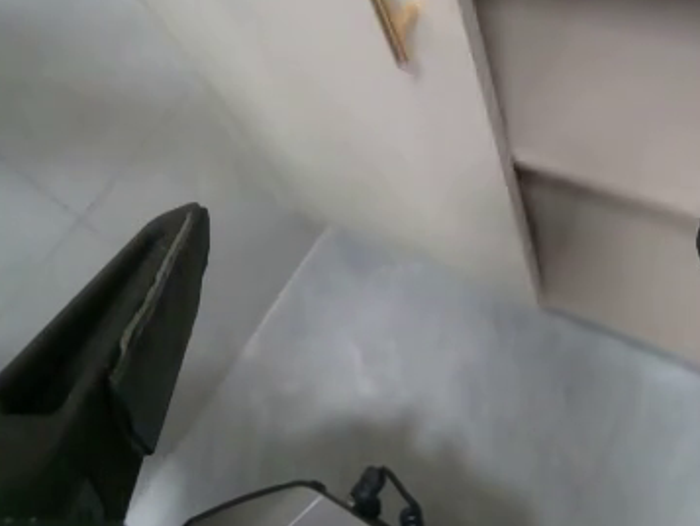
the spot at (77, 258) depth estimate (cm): 72
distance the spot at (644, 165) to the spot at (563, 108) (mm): 89
